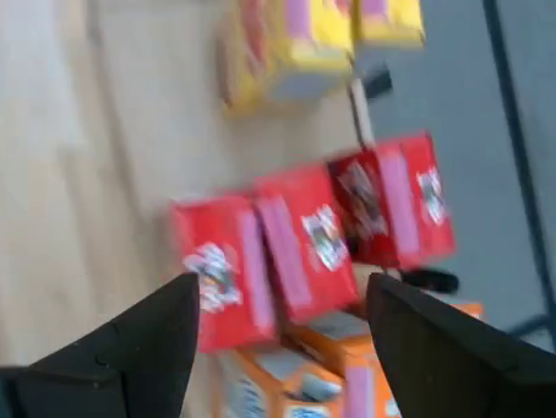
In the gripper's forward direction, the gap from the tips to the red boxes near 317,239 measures 7 cm.
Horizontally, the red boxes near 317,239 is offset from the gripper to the right.
